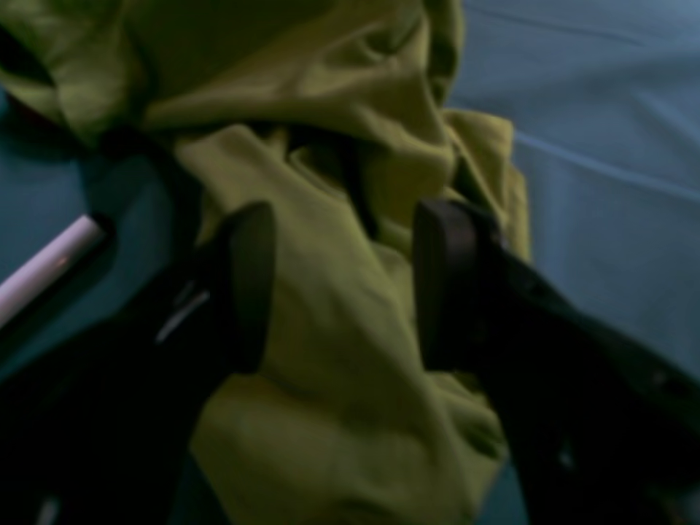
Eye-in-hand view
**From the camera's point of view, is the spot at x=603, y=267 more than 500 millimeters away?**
no

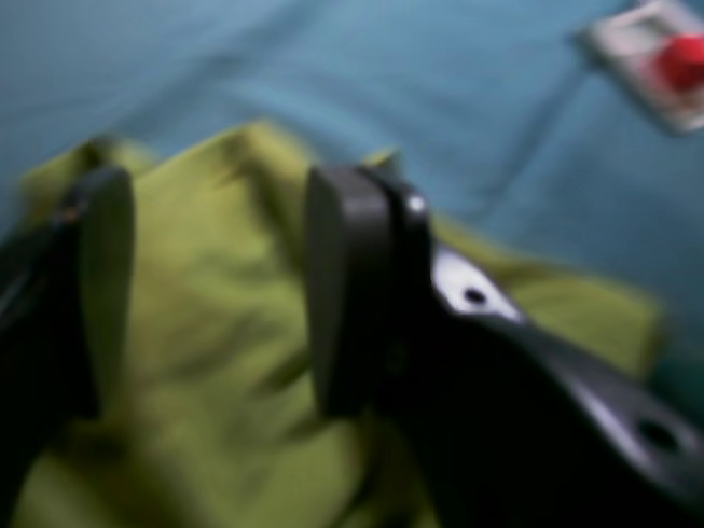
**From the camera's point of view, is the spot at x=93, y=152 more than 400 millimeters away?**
no

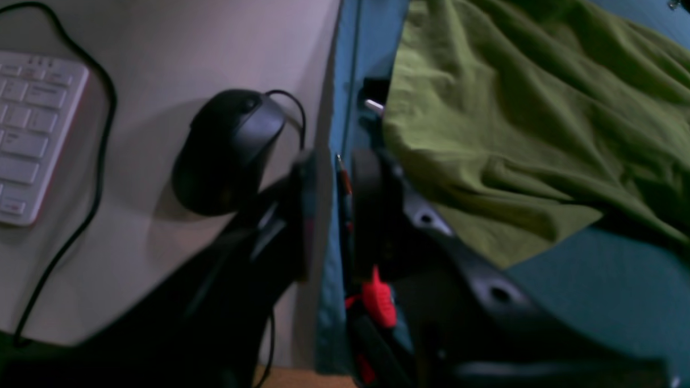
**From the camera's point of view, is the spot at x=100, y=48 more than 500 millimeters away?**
no

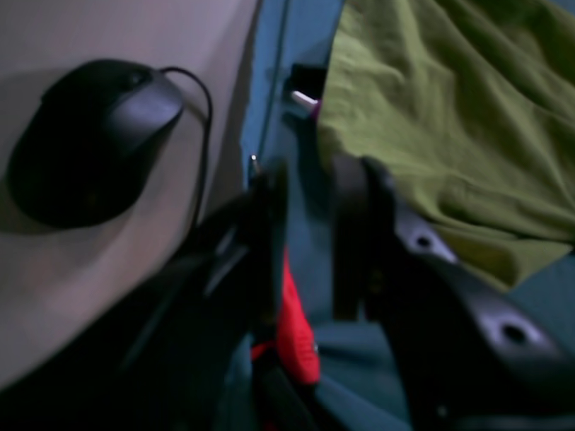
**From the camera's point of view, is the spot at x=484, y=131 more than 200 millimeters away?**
yes

